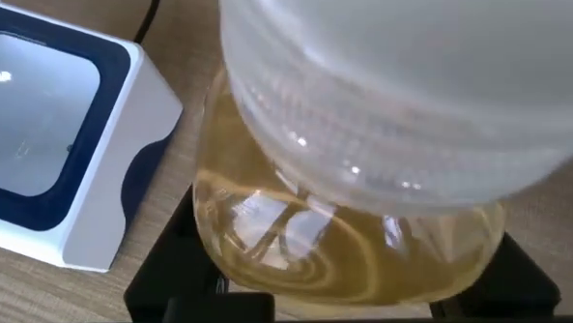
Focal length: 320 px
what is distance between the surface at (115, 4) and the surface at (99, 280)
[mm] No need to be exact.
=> 199 millimeters.
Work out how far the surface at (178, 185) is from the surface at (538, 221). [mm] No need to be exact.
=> 236 millimeters.
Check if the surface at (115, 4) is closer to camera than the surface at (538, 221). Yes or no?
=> No.
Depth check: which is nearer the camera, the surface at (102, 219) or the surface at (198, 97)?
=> The surface at (102, 219).
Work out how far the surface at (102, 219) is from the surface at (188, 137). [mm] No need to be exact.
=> 73 millimeters.
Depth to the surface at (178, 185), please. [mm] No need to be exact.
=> 199 millimeters.
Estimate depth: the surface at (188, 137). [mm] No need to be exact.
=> 209 millimeters.
